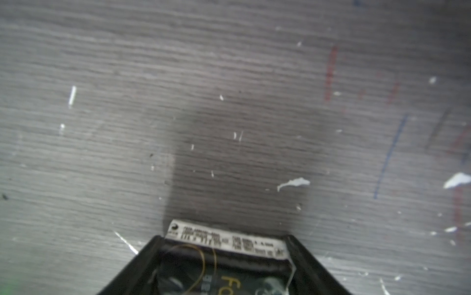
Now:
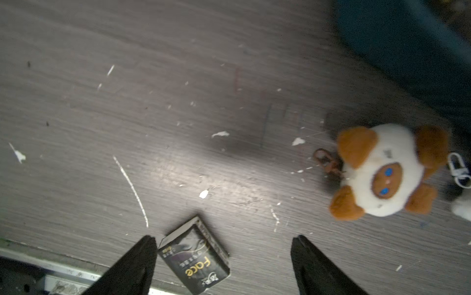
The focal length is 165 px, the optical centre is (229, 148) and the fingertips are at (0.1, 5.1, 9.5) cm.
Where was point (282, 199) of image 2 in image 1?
[405, 272]
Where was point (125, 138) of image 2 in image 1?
[126, 206]
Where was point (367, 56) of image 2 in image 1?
out of view
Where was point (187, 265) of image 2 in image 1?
out of view
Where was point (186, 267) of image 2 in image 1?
out of view
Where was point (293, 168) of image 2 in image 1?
[437, 225]
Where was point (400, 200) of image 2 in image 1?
out of view
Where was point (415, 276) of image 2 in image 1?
out of view
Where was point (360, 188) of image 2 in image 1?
out of view
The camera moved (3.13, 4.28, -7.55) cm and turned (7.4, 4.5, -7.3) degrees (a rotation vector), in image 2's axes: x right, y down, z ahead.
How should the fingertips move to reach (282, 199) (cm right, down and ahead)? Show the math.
Same point in image 1: (405, 272)
Lens distortion: small
Without the rotation = (405, 272) rotated by (-7.4, -4.5, 7.3) degrees = (379, 320)
Parallax in y = 320 - 199 = 121 px
Pixels from centre = 320 - 148 = 172 px
Depth = (focal length * move down - pixels from centre * move ahead) / parallax = (165 * 4.28 - 172 * (-7.55)) / 121 = (706.2 - (-1298.6)) / 121 = 2004.8 / 121 = 16.6 cm
Right of the camera ≈ 5.3 cm
Down from the camera ≈ 4.8 cm
Offset = (right, down, depth) - fingertips = (5.3, 4.8, 16.6) - (0.1, 5.1, 9.5) = (5.2, -0.3, 7.1) cm
Would the fingertips close on that exact spot? no
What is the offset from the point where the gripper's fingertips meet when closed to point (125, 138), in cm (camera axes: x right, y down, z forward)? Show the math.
Same point in image 1: (126, 206)
Lens distortion: small
Without the rotation = (126, 206) rotated by (-7.4, -4.5, 7.3) degrees = (92, 219)
Parallax in y = 219 - 138 = 81 px
Pixels from centre = 219 - 148 = 71 px
Depth = (focal length * move down - pixels from centre * move ahead) / parallax = (165 * 4.28 - 71 * (-7.55)) / 81 = (706.2 - (-536.05)) / 81 = 1242.25 / 81 = 15.3 cm
Right of the camera = (x - centre x) * depth / focal length = (125 - 229) * 15.3 / 165 = -9.6 cm
Down from the camera = (y - centre y) * depth / focal length = (138 - 148) * 15.3 / 165 = -0.9 cm
Offset = (right, down, depth) - fingertips = (-9.6, -0.9, 15.3) - (0.1, 5.1, 9.5) = (-9.7, -6.0, 5.8) cm
Would the fingertips close on that exact spot? no
